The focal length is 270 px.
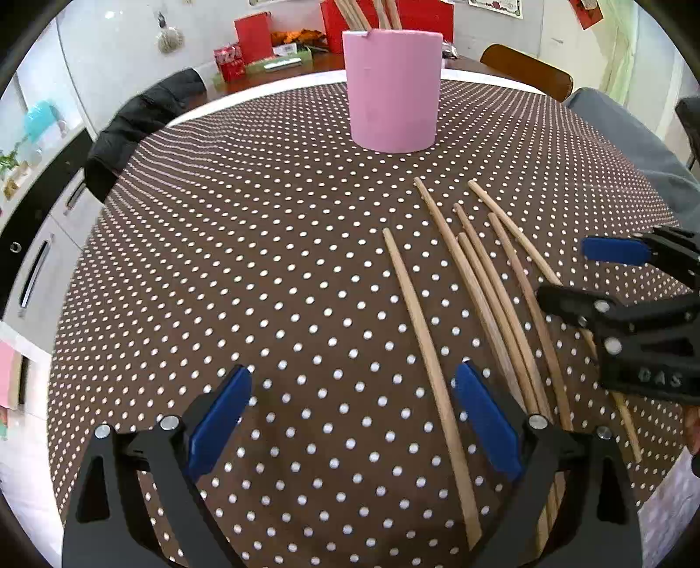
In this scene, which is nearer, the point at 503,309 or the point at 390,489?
the point at 390,489

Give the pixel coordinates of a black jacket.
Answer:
[135, 130]

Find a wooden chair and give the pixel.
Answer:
(525, 70)

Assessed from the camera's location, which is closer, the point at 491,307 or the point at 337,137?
the point at 491,307

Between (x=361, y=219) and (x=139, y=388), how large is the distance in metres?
0.172

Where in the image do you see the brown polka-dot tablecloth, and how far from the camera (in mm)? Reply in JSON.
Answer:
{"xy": [262, 284], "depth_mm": 143}

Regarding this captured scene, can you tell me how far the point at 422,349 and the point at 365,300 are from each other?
38mm

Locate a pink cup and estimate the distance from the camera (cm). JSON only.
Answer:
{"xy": [390, 91], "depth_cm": 15.2}

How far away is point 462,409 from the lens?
10.1cm

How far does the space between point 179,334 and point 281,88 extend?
430 mm

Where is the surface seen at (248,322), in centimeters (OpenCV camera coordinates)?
(-5.4, 1.6, 13.2)

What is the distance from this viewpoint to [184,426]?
0.211 ft

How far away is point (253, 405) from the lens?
0.360ft

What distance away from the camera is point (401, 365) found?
117 millimetres

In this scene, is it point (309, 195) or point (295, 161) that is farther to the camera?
point (295, 161)

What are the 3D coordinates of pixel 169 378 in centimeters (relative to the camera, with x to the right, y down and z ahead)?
(-10.0, 4.7, 11.8)

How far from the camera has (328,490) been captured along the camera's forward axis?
0.089 metres

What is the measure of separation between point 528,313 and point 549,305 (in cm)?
1.3

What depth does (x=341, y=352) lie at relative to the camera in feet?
0.399

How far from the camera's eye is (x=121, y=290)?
0.493 ft

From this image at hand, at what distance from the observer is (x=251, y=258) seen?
0.153m
